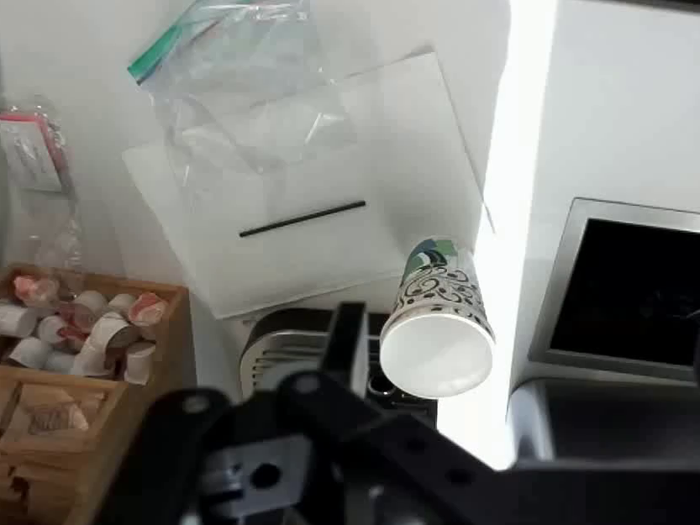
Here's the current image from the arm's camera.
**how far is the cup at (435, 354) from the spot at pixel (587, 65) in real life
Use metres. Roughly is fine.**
0.24 m

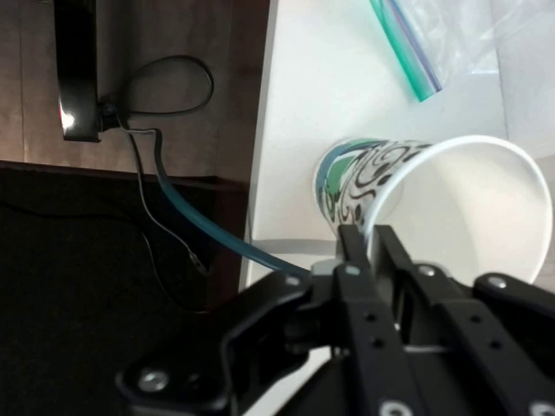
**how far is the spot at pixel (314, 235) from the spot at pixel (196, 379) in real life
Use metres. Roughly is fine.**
0.21 m

